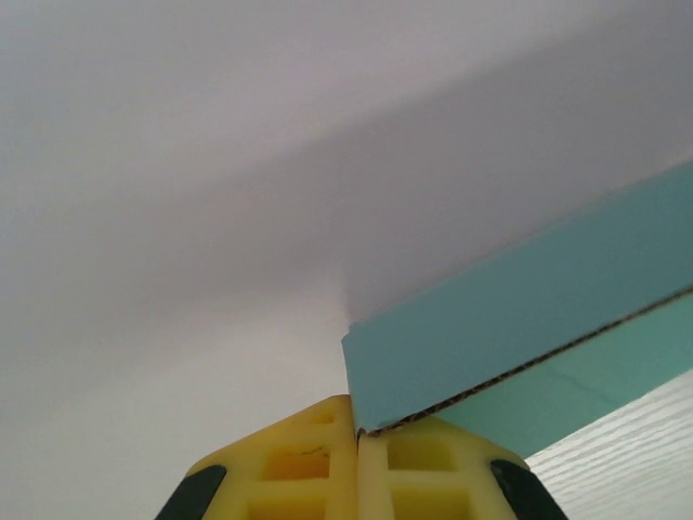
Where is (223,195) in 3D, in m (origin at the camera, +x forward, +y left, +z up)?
(0.228, 0.064, 0.035)

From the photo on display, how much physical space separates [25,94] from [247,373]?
0.667 ft

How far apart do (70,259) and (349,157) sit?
0.535 feet

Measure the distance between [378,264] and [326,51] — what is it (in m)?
0.12

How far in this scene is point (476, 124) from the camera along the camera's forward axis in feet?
0.72

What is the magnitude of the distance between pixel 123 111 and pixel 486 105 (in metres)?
0.20

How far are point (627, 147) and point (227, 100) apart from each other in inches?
8.25

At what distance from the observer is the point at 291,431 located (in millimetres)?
74

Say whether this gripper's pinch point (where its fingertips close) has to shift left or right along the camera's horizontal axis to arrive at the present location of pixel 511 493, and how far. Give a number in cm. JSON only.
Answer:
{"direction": "right", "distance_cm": 2.0}

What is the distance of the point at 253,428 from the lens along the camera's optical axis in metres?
0.22

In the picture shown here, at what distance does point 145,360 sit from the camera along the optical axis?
227 millimetres

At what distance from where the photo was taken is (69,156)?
236mm

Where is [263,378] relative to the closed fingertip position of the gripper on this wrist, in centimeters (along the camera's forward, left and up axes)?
(12.8, 4.3, -2.7)

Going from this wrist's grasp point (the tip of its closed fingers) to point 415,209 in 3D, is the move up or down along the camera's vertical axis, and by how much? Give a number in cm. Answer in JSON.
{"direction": "up", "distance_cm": 6.1}

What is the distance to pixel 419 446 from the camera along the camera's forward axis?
71mm

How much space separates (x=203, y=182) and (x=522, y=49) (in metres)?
0.18

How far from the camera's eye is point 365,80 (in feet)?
0.74

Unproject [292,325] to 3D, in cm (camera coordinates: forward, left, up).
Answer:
(22.1, 2.6, -3.4)

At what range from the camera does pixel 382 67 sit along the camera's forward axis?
0.23 m

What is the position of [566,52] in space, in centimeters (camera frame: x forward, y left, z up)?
(21.7, -11.6, 10.7)

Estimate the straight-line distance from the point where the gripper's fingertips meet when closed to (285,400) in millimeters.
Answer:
135

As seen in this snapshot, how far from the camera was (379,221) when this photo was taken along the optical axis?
220 mm
